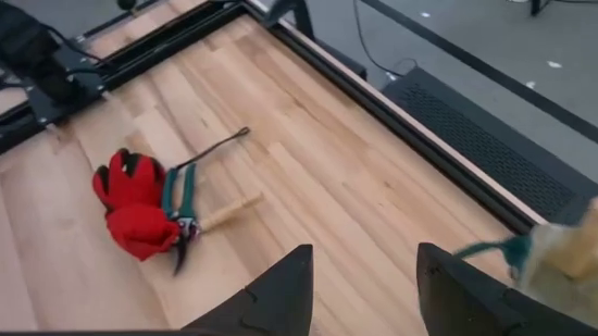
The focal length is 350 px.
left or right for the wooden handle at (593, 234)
right
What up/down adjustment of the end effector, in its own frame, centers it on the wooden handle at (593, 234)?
6.1 centimetres down.
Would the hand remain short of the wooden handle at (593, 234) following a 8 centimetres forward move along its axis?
Yes.
